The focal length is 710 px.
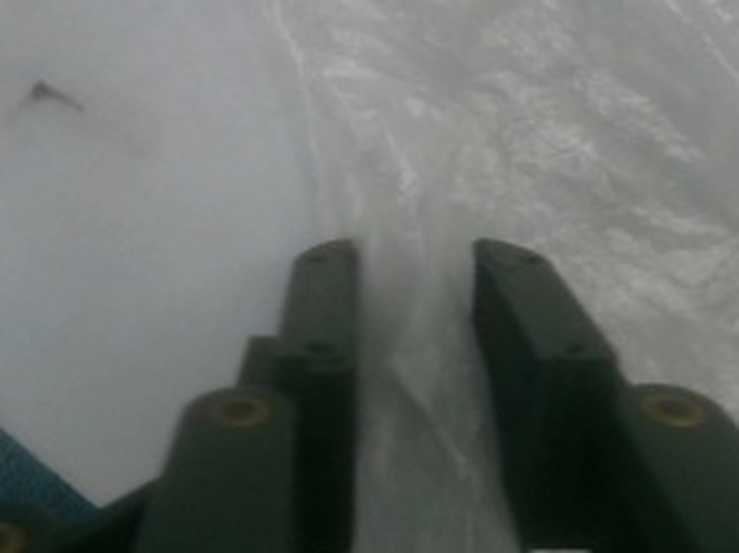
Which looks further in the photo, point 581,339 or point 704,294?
point 704,294

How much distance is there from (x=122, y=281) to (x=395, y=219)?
49 millimetres

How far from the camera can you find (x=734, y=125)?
107 millimetres

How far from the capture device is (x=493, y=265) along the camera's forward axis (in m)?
0.094

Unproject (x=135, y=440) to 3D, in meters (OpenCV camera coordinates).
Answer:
(-0.039, 0.027, 0.118)

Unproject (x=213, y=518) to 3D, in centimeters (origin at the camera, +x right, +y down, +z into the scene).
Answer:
(-1.3, 2.0, 5.7)

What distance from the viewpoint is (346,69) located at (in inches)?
4.14

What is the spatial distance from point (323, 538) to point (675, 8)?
0.303 feet

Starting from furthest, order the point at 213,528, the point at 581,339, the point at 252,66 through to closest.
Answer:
1. the point at 252,66
2. the point at 581,339
3. the point at 213,528

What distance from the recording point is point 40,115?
0.392 ft

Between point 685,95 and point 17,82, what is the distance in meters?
0.110

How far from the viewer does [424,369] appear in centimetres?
10.0

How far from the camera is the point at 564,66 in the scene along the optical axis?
0.107 m

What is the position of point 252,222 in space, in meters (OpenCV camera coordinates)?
(-0.017, -0.008, 0.102)

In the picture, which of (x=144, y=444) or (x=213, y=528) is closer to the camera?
(x=213, y=528)

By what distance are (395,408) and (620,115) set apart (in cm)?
5.6

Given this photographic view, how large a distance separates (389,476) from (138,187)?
6.4 cm

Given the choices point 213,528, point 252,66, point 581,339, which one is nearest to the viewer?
point 213,528

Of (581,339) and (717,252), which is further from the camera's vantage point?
(717,252)

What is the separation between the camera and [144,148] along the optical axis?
12.0 cm

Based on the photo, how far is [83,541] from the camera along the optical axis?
0.199 ft

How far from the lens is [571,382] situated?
0.249 feet

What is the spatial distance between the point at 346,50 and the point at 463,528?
0.234ft
